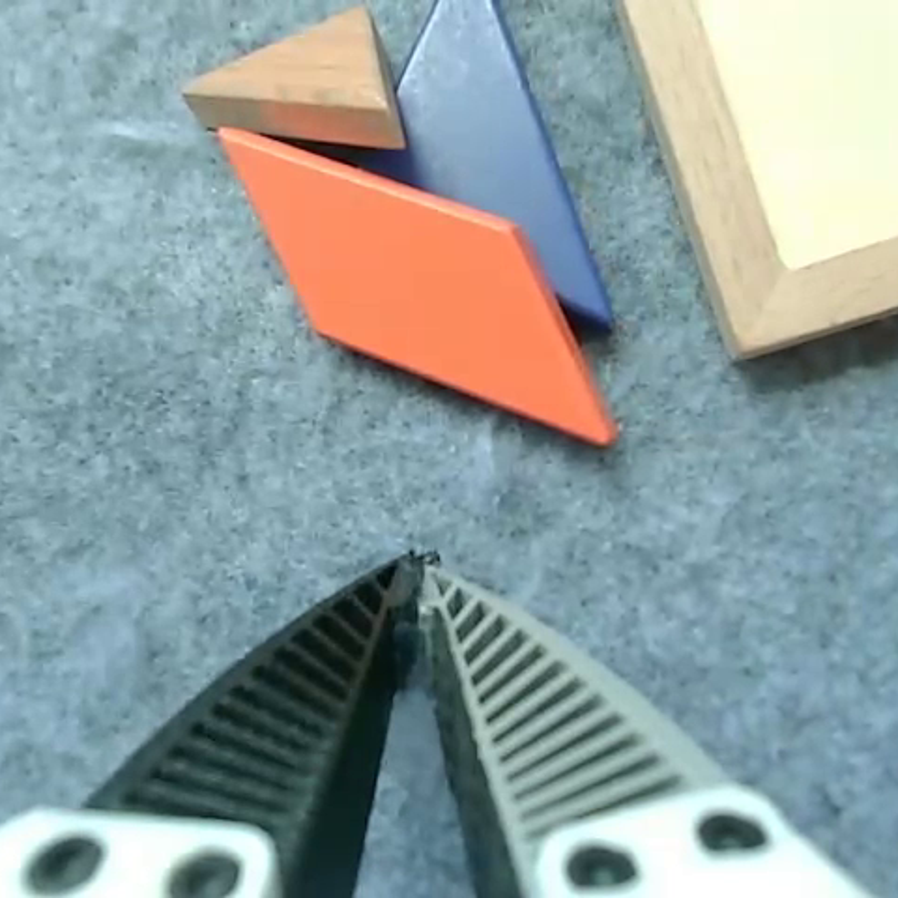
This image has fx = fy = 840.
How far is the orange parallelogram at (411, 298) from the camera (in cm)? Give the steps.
Physical size ≈ 2.4 cm
Opposite edges: (387, 360), (449, 201)
Size in pixels = √((449 − 387)² + (360 − 201)²) = 171 px
Distance from the camera = focal length × physical size / size in pixels = 840 × 2.4 / 171 = 11.8 cm
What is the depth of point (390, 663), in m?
0.117
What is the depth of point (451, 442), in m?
0.131
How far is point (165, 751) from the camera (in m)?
0.087
